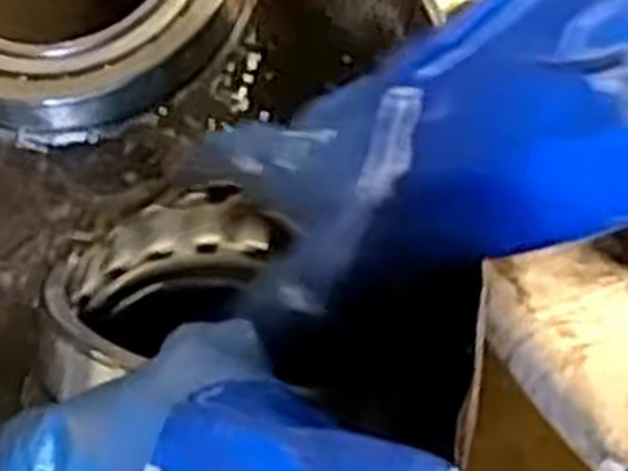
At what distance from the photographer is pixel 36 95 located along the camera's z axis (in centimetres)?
50.6

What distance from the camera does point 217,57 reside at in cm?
54.3

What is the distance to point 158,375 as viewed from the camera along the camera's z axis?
401 millimetres

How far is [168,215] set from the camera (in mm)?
480

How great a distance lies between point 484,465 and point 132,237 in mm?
396

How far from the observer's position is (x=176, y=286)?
0.46 meters

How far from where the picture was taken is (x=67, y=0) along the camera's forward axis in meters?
0.61

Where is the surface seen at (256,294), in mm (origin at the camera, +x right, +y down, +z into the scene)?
(-21, 22, 457)

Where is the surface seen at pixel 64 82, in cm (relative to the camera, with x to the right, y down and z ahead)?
(-10.4, -6.4, 50.8)

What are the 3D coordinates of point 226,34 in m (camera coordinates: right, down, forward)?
(-0.039, -0.090, 0.546)

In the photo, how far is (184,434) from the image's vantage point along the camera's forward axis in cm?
37.6

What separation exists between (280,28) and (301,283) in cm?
16.3

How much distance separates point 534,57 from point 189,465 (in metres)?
0.16

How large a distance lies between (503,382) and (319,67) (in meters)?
0.34

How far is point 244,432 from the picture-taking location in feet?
1.17

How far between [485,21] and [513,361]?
0.45 m

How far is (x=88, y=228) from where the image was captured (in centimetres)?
51.3
